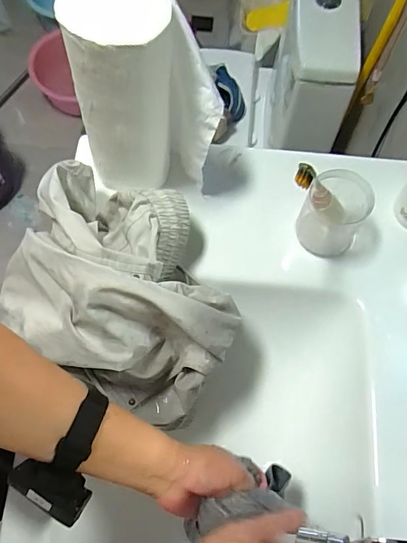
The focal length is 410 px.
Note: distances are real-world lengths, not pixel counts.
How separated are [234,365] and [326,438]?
15.7cm

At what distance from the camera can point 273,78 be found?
141.5 cm

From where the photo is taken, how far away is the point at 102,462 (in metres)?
0.319

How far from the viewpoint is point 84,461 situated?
316mm

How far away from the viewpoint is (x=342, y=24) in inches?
41.41

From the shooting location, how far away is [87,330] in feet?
1.365

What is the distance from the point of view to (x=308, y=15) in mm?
1061

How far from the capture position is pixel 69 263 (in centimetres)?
40.2

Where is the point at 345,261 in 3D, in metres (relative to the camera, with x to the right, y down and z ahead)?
(0.180, -0.002, 0.549)

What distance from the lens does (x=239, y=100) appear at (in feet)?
4.003

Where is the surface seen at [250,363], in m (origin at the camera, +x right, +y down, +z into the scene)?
(0.065, 0.135, 0.563)

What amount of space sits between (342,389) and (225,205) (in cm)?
28.9

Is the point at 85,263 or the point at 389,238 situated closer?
the point at 85,263

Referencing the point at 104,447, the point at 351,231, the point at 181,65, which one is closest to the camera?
the point at 104,447

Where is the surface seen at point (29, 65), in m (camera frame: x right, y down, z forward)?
(-0.734, -0.806, 1.942)

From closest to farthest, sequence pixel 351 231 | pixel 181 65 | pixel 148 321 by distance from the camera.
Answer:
pixel 148 321
pixel 181 65
pixel 351 231

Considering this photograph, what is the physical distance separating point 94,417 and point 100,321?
10.7cm

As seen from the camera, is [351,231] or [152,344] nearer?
[152,344]

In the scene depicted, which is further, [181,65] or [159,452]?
[181,65]

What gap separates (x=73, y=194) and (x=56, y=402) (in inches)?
10.00

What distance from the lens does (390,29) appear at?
3.115ft

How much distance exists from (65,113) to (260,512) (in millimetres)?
1805

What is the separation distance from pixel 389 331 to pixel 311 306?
3.84 inches
